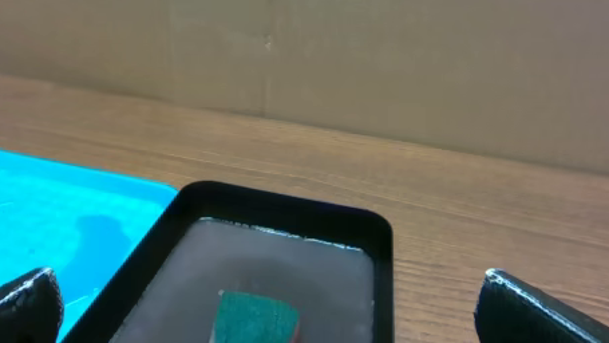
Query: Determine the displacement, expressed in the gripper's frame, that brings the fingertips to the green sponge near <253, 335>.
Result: 0.9 centimeters left, then 17.2 centimeters down, then 13.5 centimeters forward
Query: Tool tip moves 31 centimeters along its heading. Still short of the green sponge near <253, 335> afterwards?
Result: No
